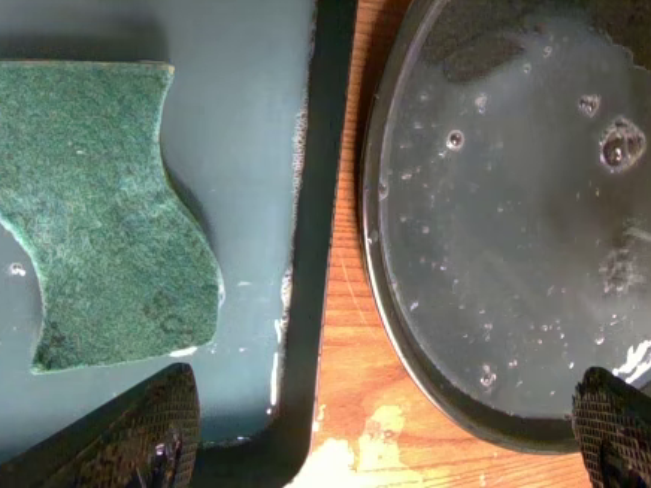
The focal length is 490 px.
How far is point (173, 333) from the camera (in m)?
0.220
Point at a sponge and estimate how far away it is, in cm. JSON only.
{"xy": [53, 120], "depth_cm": 18.7}
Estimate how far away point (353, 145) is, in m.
0.237
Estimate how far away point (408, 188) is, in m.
0.251
